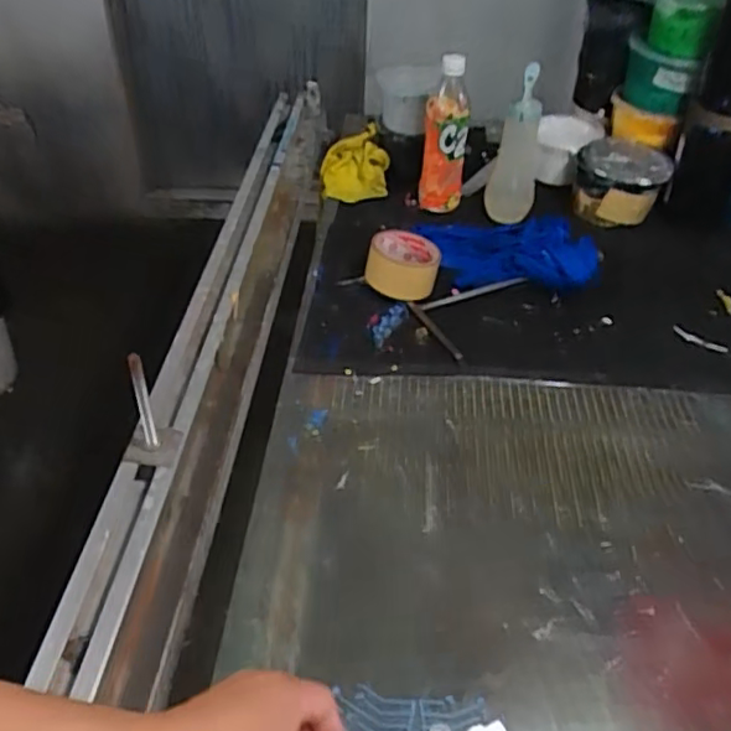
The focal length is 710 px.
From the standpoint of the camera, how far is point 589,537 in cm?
63.7

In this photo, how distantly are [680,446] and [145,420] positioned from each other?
20.57 inches

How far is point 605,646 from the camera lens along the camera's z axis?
1.846 feet

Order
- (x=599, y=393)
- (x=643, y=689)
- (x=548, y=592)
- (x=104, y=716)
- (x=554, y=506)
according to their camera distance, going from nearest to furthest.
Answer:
(x=104, y=716) → (x=643, y=689) → (x=548, y=592) → (x=554, y=506) → (x=599, y=393)

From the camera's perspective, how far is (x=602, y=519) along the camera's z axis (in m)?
0.652

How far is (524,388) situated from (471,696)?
1.137 ft

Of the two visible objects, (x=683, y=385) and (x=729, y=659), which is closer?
(x=729, y=659)

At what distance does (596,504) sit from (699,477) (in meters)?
0.112

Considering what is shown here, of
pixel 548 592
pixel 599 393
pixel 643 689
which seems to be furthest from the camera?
pixel 599 393

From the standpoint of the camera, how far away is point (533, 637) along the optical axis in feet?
1.854

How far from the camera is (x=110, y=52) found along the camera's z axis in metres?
2.095

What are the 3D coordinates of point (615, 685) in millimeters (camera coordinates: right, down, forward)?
(189, 242, 538)

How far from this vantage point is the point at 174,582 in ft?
1.903

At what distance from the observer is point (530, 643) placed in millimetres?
561

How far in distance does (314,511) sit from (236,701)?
0.253 metres

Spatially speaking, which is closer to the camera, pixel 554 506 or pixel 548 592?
pixel 548 592

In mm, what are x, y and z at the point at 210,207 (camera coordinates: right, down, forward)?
(-577, -586, 2643)

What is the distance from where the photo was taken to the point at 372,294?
0.905 metres

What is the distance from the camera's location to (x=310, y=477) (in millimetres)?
680

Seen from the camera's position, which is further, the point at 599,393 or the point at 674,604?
the point at 599,393

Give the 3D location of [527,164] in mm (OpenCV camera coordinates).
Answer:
(221, -275, 972)

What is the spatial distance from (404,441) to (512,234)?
0.427 m

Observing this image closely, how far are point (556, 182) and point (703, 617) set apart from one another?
743 millimetres
